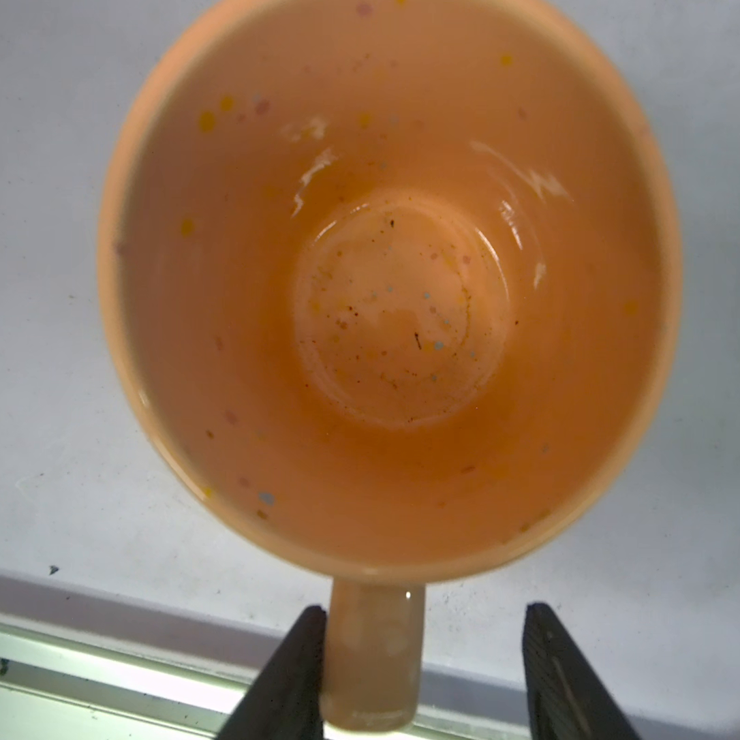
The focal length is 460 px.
To get the tool pointing straight at the rounded beige mug at x=390, y=220, which way do I go and by how much, in cm?
left by 1.3 / up by 6.4
camera to the rounded beige mug at x=390, y=220 distance pls
Answer in cm. Leave out the unit.
13.7
